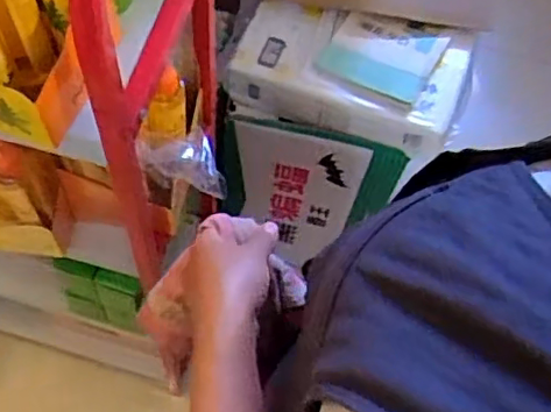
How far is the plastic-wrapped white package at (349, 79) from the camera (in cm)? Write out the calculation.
Opposite edges: (243, 34), (463, 103)
Real size ≈ 37.0 cm
Apparent size = √((463 − 243)² + (103 − 34)²) = 231 px
Focal length ≈ 680 px
Depth = focal length × real size ÷ apparent size = 680 × 37.0 ÷ 231 = 108.9 cm
